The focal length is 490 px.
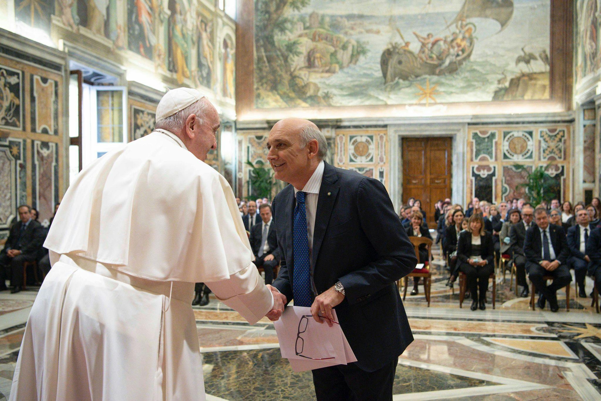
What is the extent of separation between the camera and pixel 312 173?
90.0 inches

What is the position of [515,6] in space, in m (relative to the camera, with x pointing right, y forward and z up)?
(7.03, 16.14, 6.36)

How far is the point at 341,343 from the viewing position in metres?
2.10

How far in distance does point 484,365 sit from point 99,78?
9831mm

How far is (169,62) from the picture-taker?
13.3 m

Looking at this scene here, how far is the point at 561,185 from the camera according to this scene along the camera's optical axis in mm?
15828

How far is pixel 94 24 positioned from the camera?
33.2 ft

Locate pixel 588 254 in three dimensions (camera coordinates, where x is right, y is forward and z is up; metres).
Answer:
(4.04, 6.92, -0.76)

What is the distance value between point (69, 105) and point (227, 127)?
8.23 m

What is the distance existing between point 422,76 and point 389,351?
16.0m

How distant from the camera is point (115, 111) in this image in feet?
36.3

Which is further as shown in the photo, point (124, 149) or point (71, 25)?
point (71, 25)

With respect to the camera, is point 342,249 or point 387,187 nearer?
point 342,249

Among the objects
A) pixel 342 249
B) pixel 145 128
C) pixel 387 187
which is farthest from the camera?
pixel 387 187

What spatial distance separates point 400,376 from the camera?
160 inches

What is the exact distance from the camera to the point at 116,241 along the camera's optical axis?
177 cm

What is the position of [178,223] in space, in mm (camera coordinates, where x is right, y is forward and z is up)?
(-439, 1776, -82)

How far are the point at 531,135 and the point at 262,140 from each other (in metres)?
9.03

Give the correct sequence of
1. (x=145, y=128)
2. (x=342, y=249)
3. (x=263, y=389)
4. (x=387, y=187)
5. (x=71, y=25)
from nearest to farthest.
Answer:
(x=342, y=249) < (x=263, y=389) < (x=71, y=25) < (x=145, y=128) < (x=387, y=187)

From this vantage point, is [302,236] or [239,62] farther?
[239,62]

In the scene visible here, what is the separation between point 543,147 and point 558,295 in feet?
31.5

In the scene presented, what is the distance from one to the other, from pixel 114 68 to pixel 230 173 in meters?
7.25

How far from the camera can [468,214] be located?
1255cm
